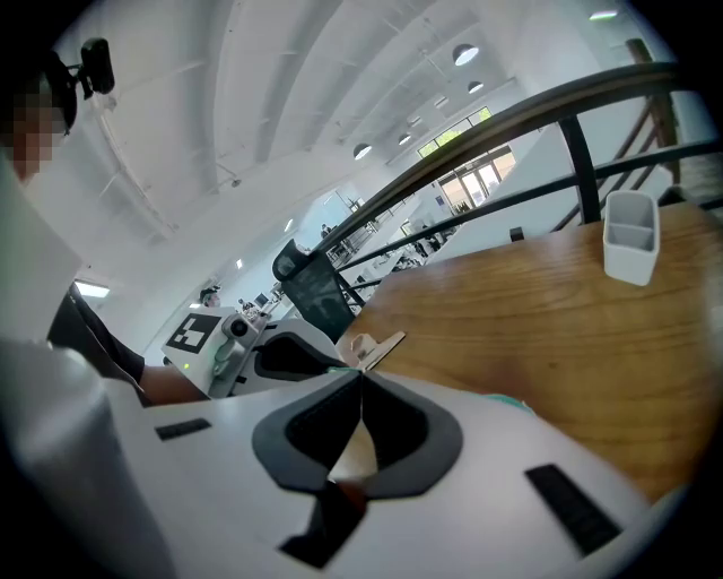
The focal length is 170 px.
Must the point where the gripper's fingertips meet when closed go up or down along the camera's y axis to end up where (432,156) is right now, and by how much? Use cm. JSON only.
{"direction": "up", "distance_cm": 43.6}

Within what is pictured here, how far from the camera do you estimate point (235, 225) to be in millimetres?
3589

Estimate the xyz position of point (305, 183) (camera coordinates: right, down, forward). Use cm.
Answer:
(-162.0, -300.6, 449.8)

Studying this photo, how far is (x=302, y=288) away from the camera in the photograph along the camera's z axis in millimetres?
1094

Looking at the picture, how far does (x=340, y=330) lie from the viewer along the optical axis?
1.073m

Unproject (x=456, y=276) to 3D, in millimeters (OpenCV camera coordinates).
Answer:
(253, -22, 410)

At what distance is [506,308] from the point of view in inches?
9.76

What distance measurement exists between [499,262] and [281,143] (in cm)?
507.0

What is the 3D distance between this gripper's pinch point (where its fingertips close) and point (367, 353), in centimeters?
31.6

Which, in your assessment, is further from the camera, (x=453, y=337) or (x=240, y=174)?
(x=240, y=174)

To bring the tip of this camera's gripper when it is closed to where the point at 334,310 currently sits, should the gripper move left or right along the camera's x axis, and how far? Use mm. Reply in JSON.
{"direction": "left", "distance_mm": 148}

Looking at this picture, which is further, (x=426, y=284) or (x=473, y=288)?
(x=426, y=284)

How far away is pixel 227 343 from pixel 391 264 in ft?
16.983

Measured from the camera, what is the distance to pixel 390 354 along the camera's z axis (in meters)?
0.368

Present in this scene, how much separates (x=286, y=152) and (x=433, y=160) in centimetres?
513.5

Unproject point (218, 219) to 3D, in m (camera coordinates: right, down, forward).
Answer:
(-3.369, -1.548, 3.217)

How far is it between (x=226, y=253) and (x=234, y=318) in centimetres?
480.8

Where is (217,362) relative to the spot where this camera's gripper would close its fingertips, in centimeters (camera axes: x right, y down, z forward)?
(-13.5, 2.4, 2.5)

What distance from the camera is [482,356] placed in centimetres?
22.2

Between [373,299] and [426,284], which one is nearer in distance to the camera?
[426,284]

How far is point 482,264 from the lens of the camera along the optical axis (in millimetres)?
373

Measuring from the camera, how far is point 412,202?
6390 millimetres

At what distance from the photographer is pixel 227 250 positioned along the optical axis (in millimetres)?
3611

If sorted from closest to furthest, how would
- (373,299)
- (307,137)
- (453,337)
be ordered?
(453,337), (373,299), (307,137)

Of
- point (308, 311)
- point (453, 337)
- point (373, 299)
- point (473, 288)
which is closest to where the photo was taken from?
point (453, 337)

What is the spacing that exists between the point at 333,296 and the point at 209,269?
4.300 metres

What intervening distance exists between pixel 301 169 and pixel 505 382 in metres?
5.668
